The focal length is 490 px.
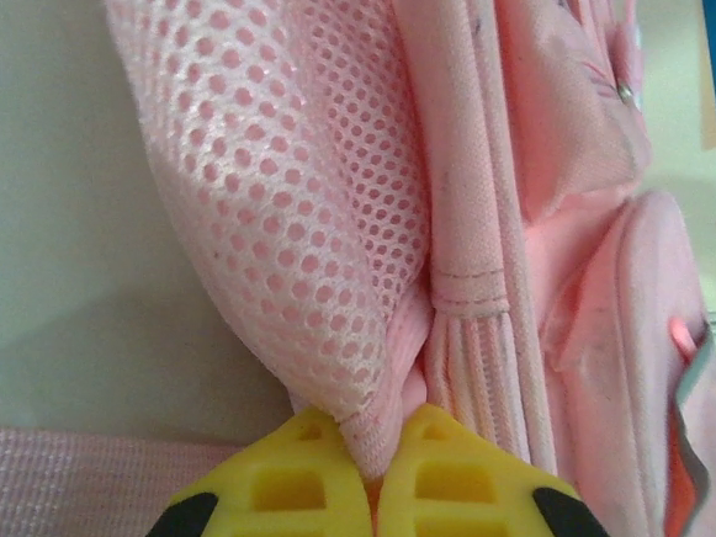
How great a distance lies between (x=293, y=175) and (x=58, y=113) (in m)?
0.061

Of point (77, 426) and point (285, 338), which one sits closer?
point (285, 338)

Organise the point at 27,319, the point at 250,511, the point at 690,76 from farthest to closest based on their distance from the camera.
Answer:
1. the point at 690,76
2. the point at 27,319
3. the point at 250,511

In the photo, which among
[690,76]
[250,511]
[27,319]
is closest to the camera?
[250,511]

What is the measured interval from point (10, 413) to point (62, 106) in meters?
0.057

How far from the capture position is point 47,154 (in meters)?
0.090

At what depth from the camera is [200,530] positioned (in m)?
0.058

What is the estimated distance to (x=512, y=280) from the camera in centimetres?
9.4

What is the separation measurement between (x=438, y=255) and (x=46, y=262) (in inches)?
2.83

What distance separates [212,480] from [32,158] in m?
0.066

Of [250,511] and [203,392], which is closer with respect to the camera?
[250,511]

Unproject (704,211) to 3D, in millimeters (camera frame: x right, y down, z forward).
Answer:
(393, -65, 535)

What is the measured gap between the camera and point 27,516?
0.081 metres

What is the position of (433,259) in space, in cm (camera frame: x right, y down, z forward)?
(1.5, -0.2, 9.7)

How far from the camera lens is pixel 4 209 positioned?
83mm

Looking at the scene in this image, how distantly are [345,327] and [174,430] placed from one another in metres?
0.057

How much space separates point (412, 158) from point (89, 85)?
0.068 m

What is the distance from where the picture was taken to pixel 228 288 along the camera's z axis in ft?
0.213

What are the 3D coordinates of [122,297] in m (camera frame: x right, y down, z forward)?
(-0.047, 0.006, 0.097)

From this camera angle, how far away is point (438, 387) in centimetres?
9.6

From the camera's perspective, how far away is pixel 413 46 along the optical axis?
0.091m

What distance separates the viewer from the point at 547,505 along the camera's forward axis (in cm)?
6.0
